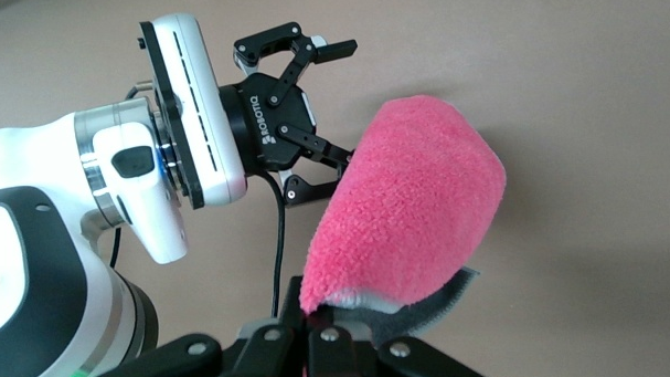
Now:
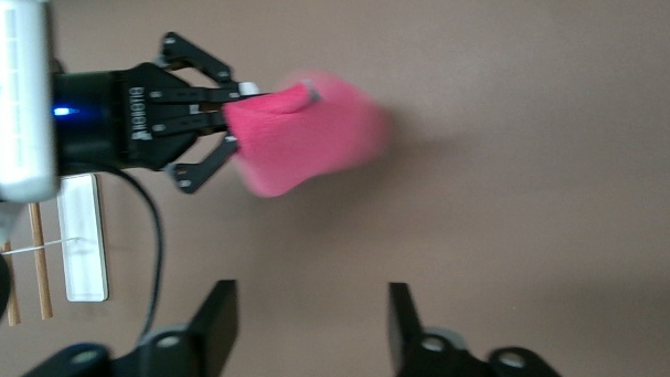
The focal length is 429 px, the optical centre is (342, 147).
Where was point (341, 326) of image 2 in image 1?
hidden
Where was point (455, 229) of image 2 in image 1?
hidden
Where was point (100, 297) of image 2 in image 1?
hidden
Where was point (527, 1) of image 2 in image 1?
out of view
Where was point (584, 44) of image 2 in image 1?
[576, 32]
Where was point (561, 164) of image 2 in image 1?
[556, 156]
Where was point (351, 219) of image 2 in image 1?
hidden
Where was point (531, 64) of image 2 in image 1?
[522, 54]
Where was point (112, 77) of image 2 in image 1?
moved
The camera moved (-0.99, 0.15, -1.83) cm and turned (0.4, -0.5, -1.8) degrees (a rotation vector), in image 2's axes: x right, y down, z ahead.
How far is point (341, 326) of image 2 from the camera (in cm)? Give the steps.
Same point in image 1: hidden, so can't triangulate
Depth by eye ≈ 60.6 cm
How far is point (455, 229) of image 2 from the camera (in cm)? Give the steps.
Same point in image 1: hidden, so can't triangulate
Depth by eye ≈ 54.2 cm
